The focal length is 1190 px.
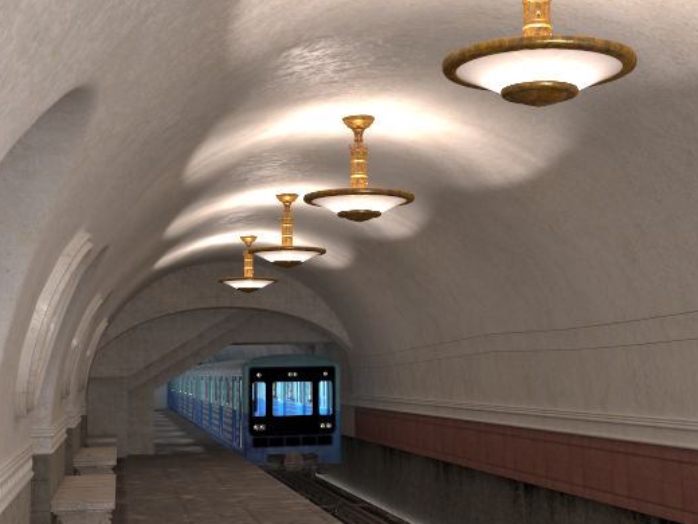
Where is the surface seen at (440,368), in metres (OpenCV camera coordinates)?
(1.45, 1.67, 18.74)

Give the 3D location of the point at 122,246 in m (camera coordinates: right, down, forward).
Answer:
(-2.28, -0.16, 12.27)

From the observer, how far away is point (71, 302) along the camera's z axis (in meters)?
11.7

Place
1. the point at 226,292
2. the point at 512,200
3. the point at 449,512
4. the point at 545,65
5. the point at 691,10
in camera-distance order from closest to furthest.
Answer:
1. the point at 545,65
2. the point at 691,10
3. the point at 512,200
4. the point at 449,512
5. the point at 226,292

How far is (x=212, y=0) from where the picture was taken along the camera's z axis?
5.36 meters

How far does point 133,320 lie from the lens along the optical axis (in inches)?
965

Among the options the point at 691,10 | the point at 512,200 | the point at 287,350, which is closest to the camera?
the point at 691,10

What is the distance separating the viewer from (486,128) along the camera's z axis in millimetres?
10503

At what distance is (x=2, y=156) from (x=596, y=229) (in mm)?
7968

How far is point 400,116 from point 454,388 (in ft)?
26.7

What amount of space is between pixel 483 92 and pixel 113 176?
3409 mm

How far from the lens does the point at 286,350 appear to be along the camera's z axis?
115 feet

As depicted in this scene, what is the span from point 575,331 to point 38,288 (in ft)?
24.1

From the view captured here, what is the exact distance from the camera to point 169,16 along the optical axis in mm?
5006

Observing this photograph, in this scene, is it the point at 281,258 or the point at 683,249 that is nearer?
the point at 683,249

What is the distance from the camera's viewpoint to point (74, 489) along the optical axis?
13.2m

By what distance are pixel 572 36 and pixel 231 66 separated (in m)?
2.43

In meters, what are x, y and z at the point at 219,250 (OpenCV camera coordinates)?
(-2.39, -0.22, 22.37)

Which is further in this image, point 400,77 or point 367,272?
point 367,272

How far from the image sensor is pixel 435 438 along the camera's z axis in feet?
63.3

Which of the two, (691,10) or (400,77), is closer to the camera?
(691,10)

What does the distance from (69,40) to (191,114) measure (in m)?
4.17

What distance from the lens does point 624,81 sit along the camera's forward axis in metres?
8.24
